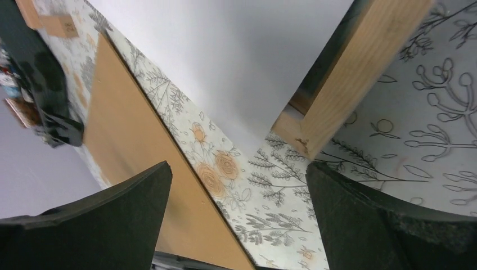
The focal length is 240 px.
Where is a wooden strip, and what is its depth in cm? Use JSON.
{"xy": [391, 18], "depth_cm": 7.6}
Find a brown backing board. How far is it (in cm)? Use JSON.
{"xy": [130, 143], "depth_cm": 35.1}
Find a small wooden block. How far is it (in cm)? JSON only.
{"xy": [58, 25], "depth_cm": 29.2}
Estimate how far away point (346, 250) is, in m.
0.096
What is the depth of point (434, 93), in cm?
9.3
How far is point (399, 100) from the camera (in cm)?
10.2
